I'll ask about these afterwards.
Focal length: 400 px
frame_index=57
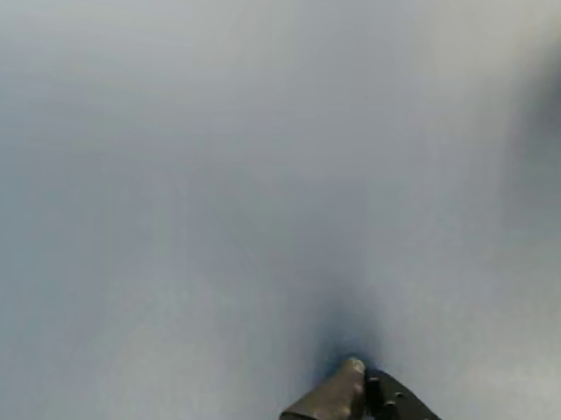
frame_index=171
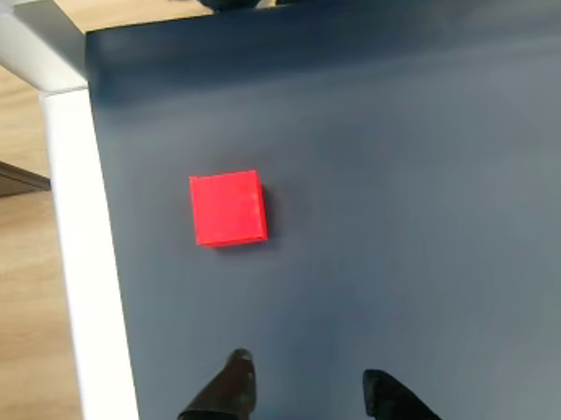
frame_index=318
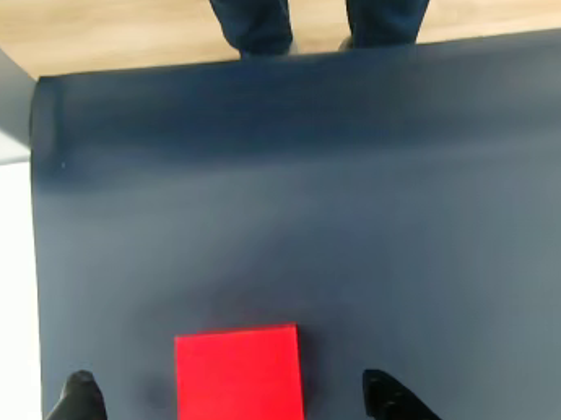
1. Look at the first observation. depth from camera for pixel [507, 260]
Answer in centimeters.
12.0 cm
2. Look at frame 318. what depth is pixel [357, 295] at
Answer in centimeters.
15.6 cm
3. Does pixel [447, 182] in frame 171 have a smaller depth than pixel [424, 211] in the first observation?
No
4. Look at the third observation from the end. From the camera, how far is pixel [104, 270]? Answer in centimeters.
13.2 cm
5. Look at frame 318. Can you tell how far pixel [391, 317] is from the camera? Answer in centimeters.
15.4 cm
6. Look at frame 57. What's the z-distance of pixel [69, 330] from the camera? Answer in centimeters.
13.1 cm
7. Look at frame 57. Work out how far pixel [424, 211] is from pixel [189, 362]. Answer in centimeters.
8.9 cm
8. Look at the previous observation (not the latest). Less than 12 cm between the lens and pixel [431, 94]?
No
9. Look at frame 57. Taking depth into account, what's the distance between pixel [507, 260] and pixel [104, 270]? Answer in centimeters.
12.8 cm
